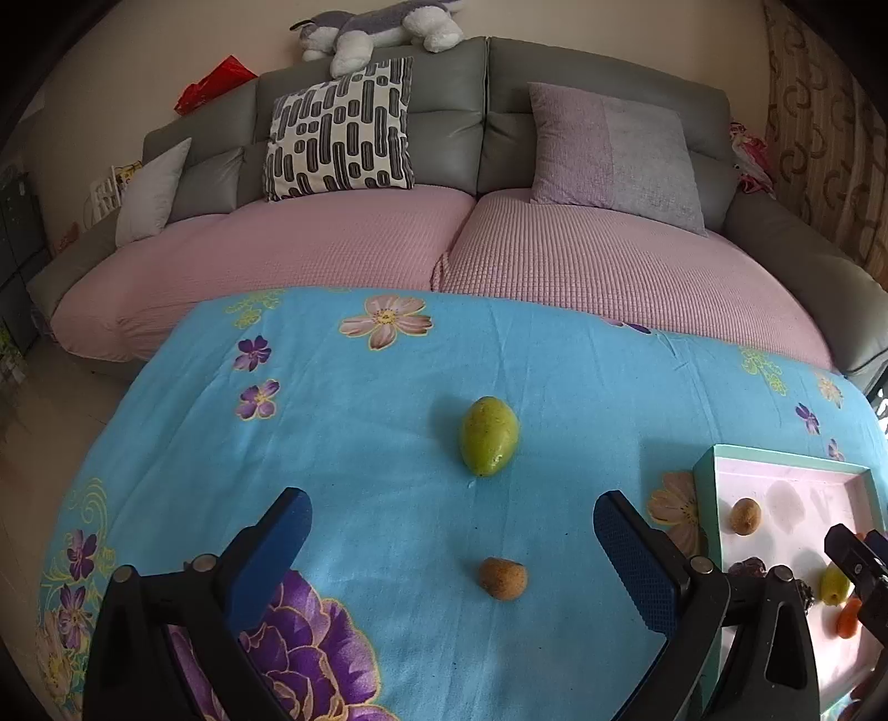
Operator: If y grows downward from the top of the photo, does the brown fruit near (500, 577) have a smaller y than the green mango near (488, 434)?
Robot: no
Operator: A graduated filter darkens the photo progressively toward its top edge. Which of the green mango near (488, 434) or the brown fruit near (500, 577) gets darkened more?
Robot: the green mango
